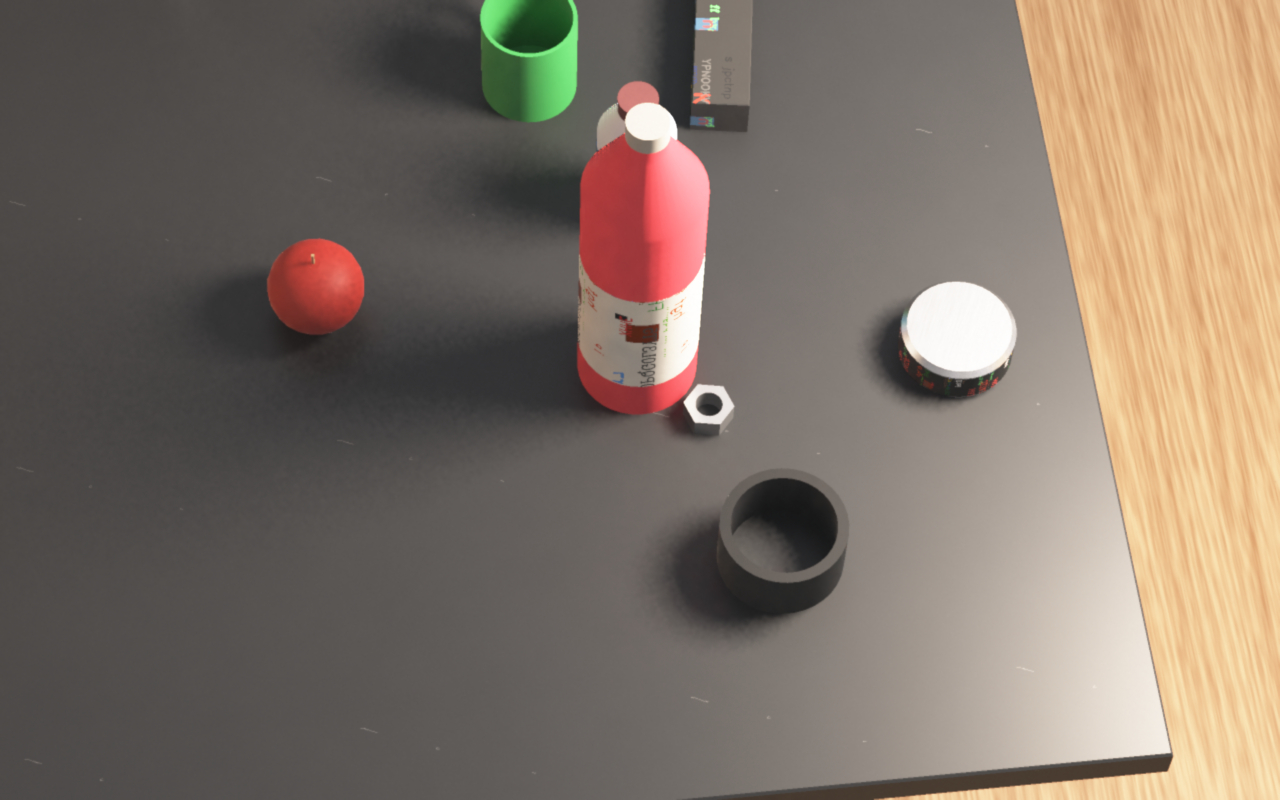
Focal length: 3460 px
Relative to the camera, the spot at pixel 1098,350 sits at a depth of 11.5 feet.
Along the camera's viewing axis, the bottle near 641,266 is 7.8 feet out.
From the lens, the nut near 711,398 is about 8.3 feet away.
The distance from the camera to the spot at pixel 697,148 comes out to 8.7 feet.
